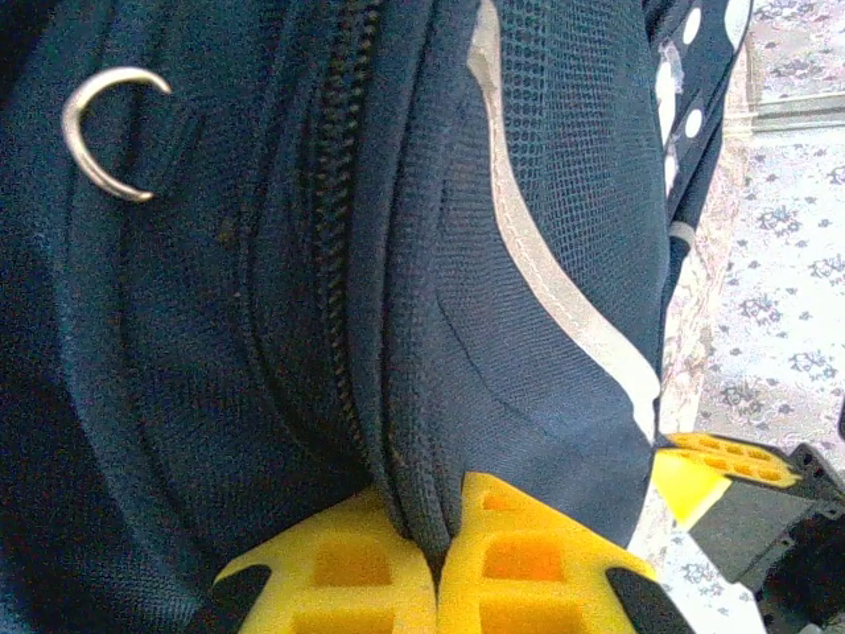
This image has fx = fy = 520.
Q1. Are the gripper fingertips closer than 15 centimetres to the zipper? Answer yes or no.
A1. yes

